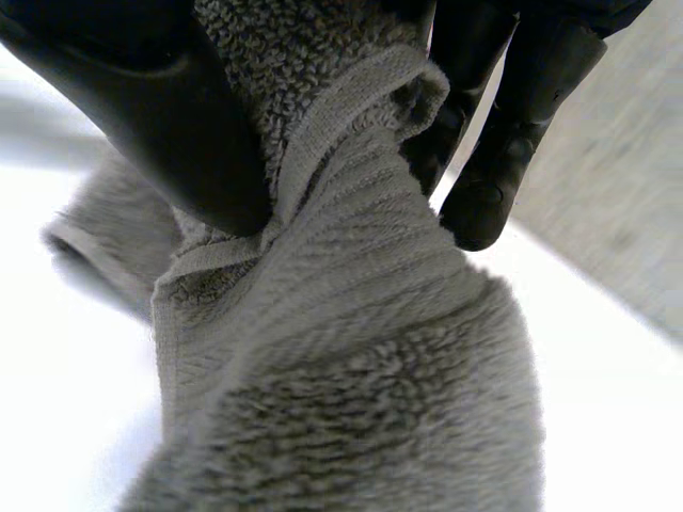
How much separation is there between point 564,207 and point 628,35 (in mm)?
232

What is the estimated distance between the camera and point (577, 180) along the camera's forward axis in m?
0.598

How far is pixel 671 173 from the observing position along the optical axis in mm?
529

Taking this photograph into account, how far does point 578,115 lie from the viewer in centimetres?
58.7

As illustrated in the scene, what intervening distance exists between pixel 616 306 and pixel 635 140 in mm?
223

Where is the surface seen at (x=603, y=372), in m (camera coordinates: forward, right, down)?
(0.429, 0.273, 0.124)

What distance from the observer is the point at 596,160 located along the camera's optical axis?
1.905 ft

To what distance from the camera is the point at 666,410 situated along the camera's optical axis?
42.0 centimetres

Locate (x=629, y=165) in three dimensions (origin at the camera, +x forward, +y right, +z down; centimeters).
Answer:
(55.7, 39.0, -11.6)

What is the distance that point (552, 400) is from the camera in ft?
1.193

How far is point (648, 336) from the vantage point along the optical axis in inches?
20.97

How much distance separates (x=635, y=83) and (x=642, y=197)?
149mm

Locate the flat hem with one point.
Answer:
(321, 128)

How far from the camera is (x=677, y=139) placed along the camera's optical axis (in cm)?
52.1

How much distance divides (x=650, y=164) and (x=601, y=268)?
0.491ft
